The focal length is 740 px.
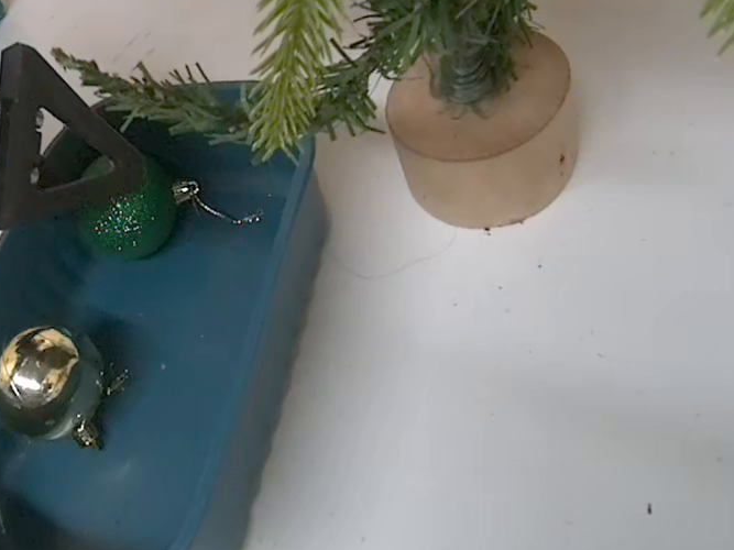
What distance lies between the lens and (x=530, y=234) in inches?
14.63

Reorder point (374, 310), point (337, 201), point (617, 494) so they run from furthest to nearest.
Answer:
point (337, 201), point (374, 310), point (617, 494)

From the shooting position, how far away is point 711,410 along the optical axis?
316mm

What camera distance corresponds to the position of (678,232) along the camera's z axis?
355mm

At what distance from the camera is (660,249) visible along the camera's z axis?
1.160 ft

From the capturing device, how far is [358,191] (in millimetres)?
408

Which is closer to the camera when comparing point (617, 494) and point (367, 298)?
point (617, 494)

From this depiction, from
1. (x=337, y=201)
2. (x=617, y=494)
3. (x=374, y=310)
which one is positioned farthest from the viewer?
(x=337, y=201)

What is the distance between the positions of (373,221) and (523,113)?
9.0 cm

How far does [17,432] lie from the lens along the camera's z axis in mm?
345

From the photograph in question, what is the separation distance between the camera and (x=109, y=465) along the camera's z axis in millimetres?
353

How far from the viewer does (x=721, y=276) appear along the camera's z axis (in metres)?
0.342

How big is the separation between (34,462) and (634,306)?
291 millimetres

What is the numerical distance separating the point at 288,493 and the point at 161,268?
146 mm

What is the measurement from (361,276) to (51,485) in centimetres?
18.7

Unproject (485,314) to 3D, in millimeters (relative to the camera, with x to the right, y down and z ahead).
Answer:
(48, 16, 356)

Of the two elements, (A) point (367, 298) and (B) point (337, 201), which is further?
(B) point (337, 201)

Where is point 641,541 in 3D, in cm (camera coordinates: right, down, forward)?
(9.1, 8.8, 29.7)

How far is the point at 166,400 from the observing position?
1.196 feet

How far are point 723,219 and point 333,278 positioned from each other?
0.164 m

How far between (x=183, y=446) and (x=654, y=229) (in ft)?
0.744

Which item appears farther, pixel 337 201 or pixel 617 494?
pixel 337 201

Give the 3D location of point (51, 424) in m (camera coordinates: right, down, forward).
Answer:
(-0.157, 0.070, 0.343)
